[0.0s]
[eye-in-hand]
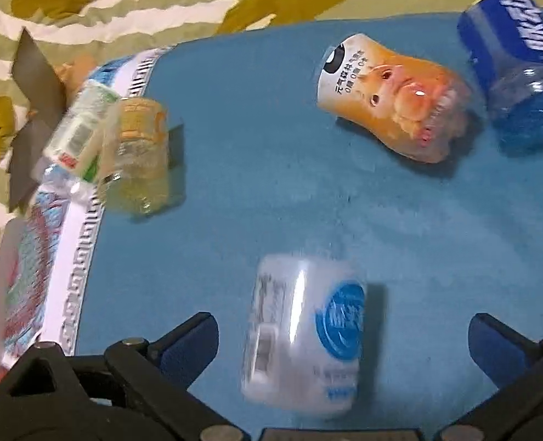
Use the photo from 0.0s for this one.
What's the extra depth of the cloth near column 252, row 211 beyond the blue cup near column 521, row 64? 0.112 m
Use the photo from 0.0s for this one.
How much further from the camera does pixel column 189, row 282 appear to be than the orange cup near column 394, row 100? 0.086 m
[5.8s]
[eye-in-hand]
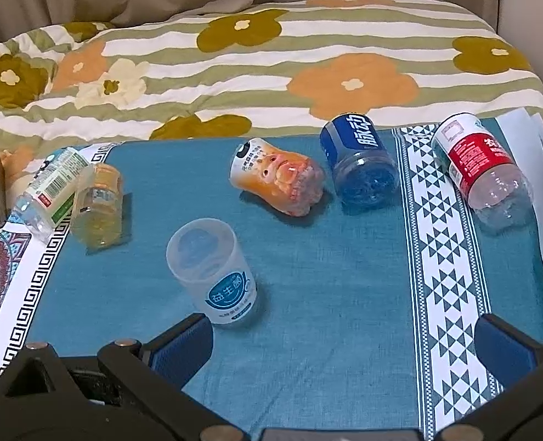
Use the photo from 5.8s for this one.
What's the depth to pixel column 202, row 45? 1.115 m
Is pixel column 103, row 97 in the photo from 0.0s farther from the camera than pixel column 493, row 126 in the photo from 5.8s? nope
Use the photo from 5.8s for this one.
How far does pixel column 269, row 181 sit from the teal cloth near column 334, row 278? 0.108 m
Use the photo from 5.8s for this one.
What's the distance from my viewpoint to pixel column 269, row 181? 0.386 m
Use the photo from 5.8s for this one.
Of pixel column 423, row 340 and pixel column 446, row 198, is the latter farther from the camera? yep
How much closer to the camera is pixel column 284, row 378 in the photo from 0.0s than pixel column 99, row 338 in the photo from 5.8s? 0.183 m
